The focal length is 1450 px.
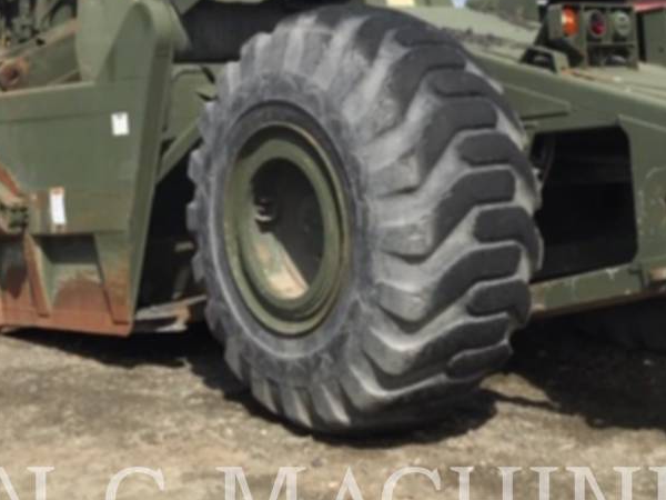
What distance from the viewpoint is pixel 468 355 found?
5.00 m

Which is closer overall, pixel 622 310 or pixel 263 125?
pixel 263 125

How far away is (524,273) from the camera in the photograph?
4987 mm

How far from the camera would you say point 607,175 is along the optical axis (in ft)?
19.6

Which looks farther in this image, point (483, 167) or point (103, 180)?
point (103, 180)

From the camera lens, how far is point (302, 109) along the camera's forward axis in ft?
17.4

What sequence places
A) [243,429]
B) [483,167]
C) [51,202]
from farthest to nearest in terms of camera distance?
[51,202], [243,429], [483,167]

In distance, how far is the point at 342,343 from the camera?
5.19m

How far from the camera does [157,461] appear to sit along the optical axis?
17.8 ft

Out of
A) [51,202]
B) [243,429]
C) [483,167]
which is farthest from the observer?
[51,202]

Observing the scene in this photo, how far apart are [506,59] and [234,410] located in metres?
1.86

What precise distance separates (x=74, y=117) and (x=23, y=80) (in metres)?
1.38

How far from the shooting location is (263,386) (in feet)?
18.6

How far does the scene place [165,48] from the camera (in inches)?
243

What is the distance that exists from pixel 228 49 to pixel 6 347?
81.2 inches

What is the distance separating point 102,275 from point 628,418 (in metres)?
2.50

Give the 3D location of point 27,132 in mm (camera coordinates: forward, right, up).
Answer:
(7240, -1512, 581)

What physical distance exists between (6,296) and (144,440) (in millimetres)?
2265

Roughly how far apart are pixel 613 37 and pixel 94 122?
242 centimetres

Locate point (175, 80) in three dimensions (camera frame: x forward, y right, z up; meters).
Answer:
(6.44, -0.69, 0.75)

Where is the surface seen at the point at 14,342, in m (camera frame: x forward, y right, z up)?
(7.81, -1.69, -0.49)

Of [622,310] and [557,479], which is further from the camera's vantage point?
[622,310]

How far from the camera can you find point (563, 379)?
6553mm
